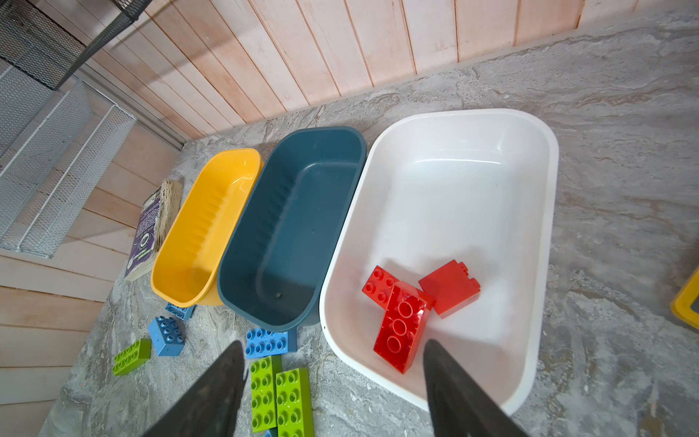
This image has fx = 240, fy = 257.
TCP to the blue brick at <164, 330> along tool axis: 206 mm.
TCP to the smaller red lego at <447, 284> along tool axis: 104 mm.
TCP to the white container at <455, 195> along tool axis: 193 mm.
lateral correction for the blue brick at <164, 330>: Left by 260 mm.
left or right from the fingertips to the smaller red lego at <447, 284>: Right.
the white container at <455, 195> lateral offset from jaws: Right by 142 mm.
